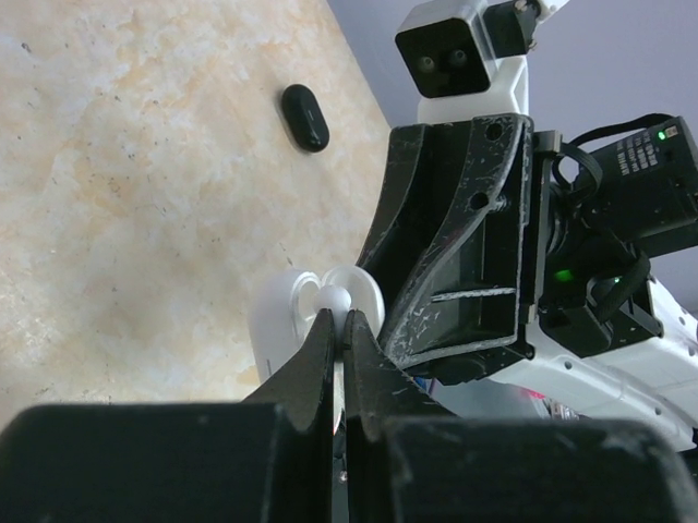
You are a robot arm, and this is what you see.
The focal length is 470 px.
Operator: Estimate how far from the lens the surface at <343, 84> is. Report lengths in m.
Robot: 0.552 meters from the camera.
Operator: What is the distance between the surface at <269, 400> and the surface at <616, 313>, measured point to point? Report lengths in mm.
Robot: It's about 283 millimeters.
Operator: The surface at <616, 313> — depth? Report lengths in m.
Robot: I'd say 0.297 meters.
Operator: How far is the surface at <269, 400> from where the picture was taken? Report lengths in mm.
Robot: Roughly 80 millimeters from the viewpoint.
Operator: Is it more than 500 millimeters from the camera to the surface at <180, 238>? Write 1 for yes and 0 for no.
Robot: 0
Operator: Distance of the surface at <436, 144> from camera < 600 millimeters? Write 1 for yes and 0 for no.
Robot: 1
